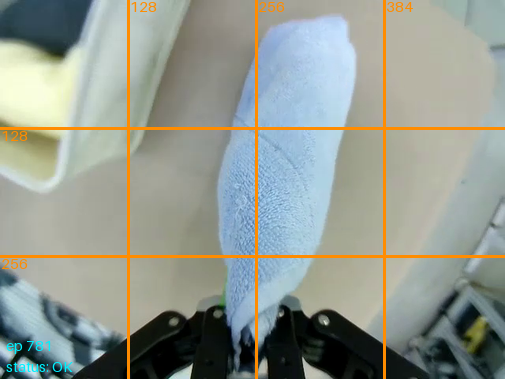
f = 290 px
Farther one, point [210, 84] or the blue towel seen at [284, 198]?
point [210, 84]
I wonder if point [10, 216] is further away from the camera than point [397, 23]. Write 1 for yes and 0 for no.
1
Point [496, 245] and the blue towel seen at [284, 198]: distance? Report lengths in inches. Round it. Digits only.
78
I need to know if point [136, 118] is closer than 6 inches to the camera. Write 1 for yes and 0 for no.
0
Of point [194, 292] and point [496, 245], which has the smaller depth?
point [194, 292]
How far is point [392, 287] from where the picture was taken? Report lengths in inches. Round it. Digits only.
14
